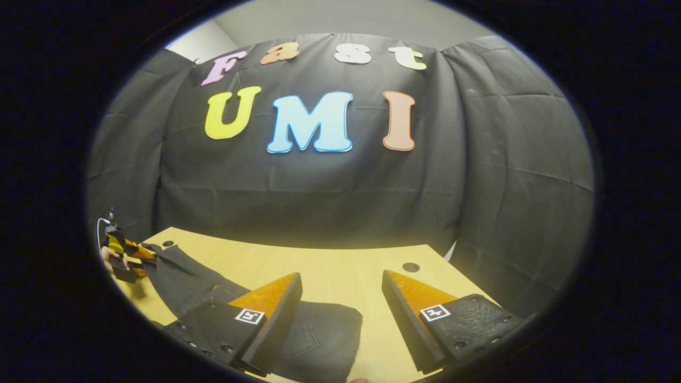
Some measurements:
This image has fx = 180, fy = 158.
The distance from the camera to the surface at [242, 280] comes out to 32.5cm.
The estimated distance from the surface at [358, 151] to the surface at [368, 290] is 51.1cm.
The estimated depth of the surface at [368, 290] from the camera is 34.6cm.
The real-world distance between the surface at [242, 280] and the surface at [329, 222] is approximately 39.0cm.
The surface at [211, 182] is at a depth of 57.0cm.
The distance between the lens and the surface at [358, 151] is 60.6cm.
The surface at [211, 182] and the surface at [472, 212] are 116.3cm apart.
The depth gap between the surface at [320, 299] and the farther surface at [472, 212] is 30.9cm.
